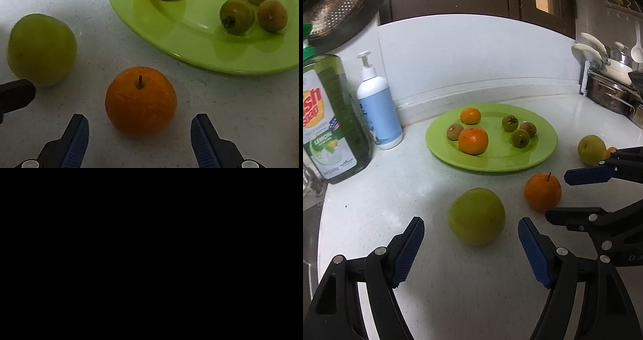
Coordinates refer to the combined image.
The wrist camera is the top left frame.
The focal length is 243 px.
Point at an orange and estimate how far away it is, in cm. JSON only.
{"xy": [141, 101], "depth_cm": 12.2}
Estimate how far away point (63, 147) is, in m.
0.088
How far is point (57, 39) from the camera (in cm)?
14.4
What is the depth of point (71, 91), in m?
0.164
